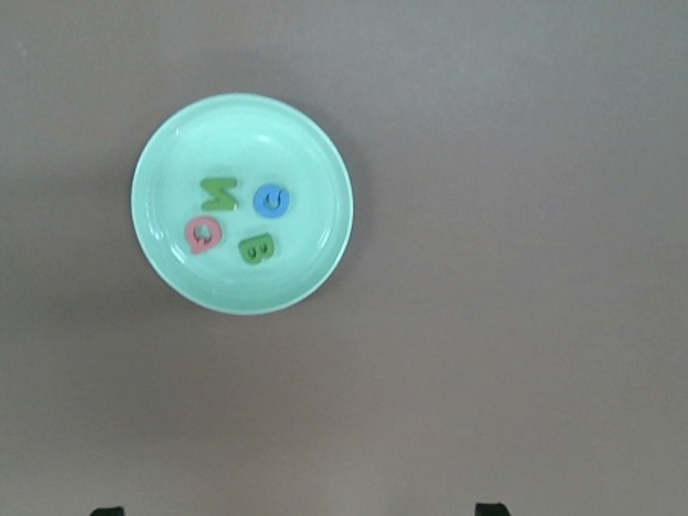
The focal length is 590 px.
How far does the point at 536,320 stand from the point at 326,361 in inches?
8.64

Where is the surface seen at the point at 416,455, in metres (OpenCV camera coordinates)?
(0.079, 0.217, 0.634)

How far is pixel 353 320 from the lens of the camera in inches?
23.29

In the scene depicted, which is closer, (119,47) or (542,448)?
(119,47)

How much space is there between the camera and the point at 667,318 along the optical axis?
608 mm

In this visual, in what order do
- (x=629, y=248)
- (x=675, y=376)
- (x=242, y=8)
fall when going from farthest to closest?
1. (x=675, y=376)
2. (x=629, y=248)
3. (x=242, y=8)

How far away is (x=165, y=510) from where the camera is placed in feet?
2.084

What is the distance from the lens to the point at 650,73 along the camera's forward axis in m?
0.547

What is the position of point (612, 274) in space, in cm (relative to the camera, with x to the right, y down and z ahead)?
(27.0, 1.7, 59.3)

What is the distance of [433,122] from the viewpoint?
549mm

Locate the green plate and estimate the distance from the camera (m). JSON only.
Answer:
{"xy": [291, 146], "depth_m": 0.543}

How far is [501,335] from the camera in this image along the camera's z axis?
603 mm

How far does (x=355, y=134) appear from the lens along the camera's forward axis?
21.57 inches

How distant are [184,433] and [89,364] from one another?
121 millimetres

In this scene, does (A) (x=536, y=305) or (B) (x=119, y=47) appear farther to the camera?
(A) (x=536, y=305)

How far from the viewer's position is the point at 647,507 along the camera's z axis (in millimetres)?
667

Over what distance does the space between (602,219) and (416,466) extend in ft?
1.060

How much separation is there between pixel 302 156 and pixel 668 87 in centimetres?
34.2
